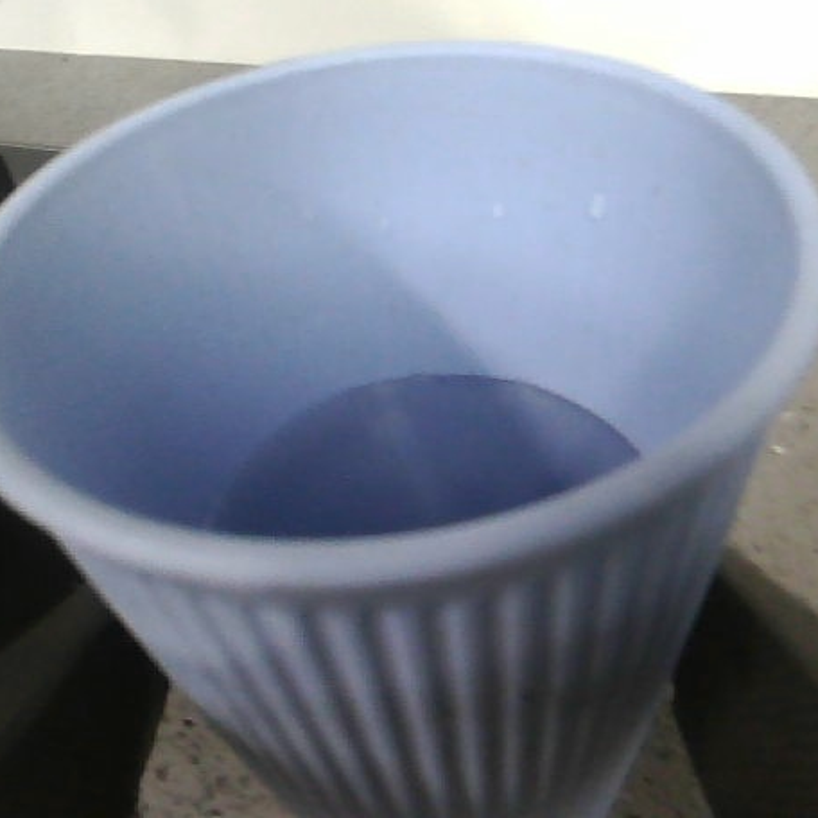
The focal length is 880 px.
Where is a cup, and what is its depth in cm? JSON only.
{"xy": [384, 314], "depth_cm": 13.1}
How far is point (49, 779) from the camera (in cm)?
7.9
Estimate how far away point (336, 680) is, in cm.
6.9
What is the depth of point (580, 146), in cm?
11.0
